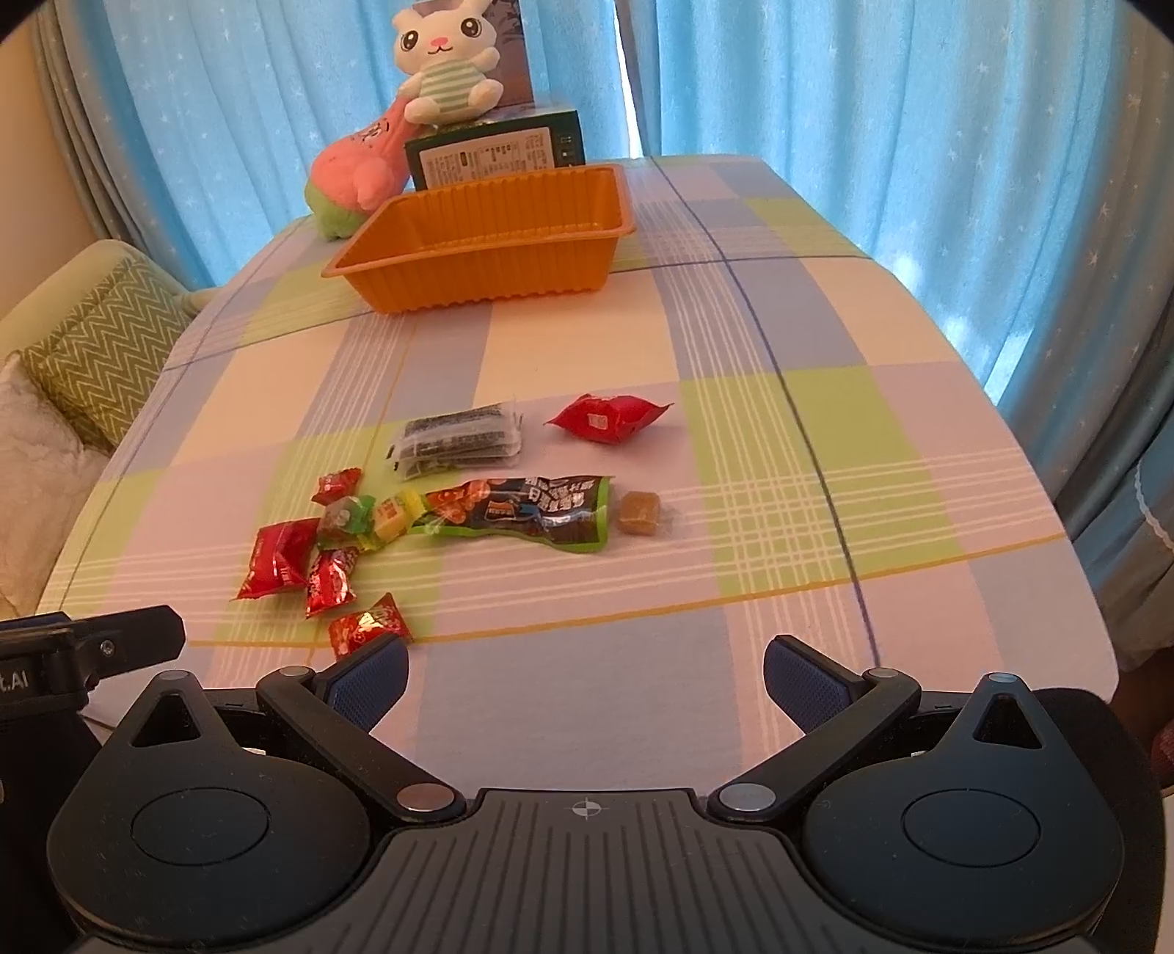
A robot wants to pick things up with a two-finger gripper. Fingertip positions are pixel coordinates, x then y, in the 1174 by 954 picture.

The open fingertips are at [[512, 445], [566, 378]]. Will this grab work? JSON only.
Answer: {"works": false, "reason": "misses"}

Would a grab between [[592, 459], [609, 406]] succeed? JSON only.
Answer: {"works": true}

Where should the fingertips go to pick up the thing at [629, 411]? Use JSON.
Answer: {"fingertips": [[547, 431], [674, 423]]}

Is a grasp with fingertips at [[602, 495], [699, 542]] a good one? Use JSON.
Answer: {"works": false, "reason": "blocked"}

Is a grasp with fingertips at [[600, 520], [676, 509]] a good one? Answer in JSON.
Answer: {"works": false, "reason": "blocked"}

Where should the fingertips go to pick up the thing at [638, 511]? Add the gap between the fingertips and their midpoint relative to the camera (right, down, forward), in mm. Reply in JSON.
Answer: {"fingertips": [[642, 560], [646, 481]], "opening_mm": 53, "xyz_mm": [30, 6, 296]}

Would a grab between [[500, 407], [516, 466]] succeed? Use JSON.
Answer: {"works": true}

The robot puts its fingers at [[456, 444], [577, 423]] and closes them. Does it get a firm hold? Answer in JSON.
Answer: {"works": false, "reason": "finger_hits_object"}

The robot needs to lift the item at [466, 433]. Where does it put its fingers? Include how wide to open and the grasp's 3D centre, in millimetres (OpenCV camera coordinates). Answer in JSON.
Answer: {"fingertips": [[426, 414], [440, 490]], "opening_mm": 75, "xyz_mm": [-100, -38, 344]}

